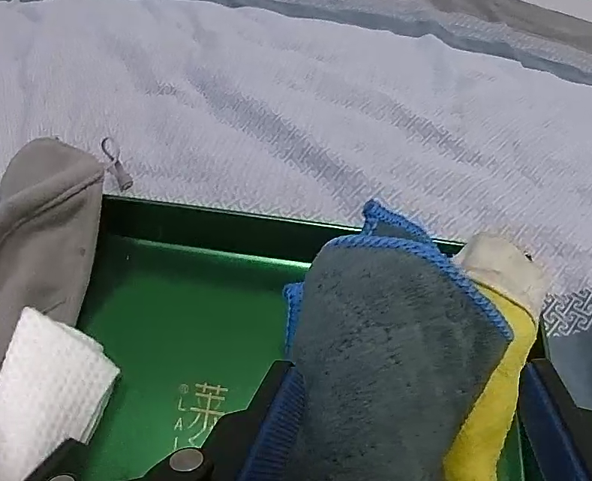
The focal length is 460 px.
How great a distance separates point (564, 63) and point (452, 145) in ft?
0.891

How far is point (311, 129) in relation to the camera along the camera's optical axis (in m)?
0.312

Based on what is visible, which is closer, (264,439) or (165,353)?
(264,439)

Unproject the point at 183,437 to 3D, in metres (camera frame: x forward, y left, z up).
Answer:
(0.185, 0.052, -0.082)

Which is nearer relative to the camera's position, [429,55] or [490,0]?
[429,55]

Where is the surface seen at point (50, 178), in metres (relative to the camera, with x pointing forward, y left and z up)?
(0.214, 0.128, 0.031)

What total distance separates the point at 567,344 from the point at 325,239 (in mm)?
139

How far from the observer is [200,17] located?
425mm

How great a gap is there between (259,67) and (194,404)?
10.65 inches

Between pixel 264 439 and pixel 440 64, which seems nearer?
pixel 264 439

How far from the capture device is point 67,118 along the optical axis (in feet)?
1.014

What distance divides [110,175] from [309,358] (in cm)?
20.3

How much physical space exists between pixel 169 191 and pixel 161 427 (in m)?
0.137

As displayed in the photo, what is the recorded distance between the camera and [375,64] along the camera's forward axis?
38.4cm

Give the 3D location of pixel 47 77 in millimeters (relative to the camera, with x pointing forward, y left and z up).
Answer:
(342, 221, 135)

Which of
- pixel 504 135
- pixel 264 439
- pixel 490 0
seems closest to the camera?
pixel 264 439

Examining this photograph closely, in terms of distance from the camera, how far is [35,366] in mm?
165

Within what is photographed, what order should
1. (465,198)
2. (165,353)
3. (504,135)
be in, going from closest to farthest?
(165,353) → (465,198) → (504,135)

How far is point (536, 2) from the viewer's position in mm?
588

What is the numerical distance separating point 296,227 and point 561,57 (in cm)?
44.0

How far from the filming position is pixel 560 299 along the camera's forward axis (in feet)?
0.755

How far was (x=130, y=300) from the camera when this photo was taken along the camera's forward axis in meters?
0.224

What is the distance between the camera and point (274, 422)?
95mm
